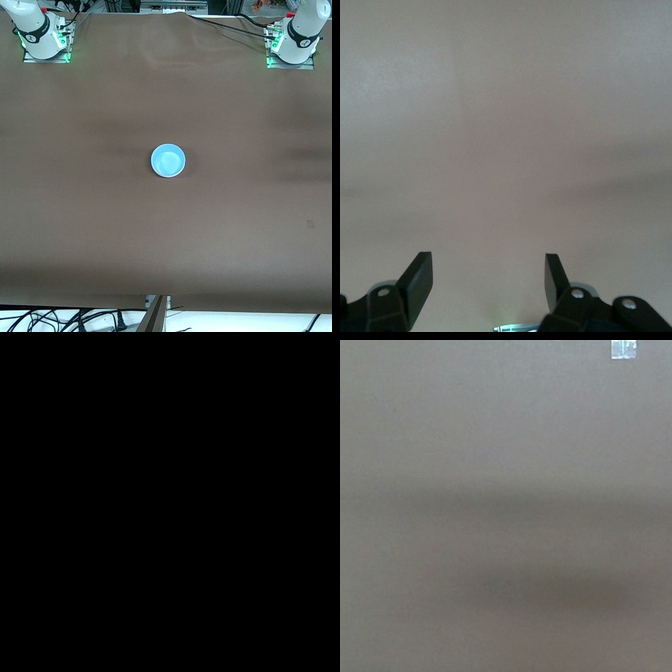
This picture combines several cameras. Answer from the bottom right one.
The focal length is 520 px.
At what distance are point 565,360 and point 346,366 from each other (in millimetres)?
219

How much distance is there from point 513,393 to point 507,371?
0.86 inches

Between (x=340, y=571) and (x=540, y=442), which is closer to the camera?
(x=540, y=442)

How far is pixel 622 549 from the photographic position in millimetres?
541

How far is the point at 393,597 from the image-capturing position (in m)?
0.587

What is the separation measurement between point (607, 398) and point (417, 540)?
0.815 ft

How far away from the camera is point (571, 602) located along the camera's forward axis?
22.07 inches

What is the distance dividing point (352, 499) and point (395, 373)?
0.140 metres

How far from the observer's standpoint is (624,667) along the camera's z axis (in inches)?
22.35

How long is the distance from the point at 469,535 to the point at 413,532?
6.0 cm

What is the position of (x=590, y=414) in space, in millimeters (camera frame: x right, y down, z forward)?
(85, -91, 517)

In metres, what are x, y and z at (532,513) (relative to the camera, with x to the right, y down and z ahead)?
(0.029, 0.009, 0.546)

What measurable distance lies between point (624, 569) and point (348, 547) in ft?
0.974

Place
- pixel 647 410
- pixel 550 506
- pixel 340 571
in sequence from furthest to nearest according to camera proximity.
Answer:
pixel 340 571
pixel 550 506
pixel 647 410

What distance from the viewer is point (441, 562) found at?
57.1 cm

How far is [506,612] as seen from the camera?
1.881 ft

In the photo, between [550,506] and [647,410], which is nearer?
[647,410]

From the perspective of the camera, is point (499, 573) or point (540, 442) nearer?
point (540, 442)

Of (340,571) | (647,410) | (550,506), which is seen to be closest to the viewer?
(647,410)

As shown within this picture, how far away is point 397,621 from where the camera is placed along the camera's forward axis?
1.945 feet

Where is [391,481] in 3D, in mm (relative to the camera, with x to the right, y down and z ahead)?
(-117, -25, 560)

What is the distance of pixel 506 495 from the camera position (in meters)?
0.546

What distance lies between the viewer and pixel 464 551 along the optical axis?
0.565 m
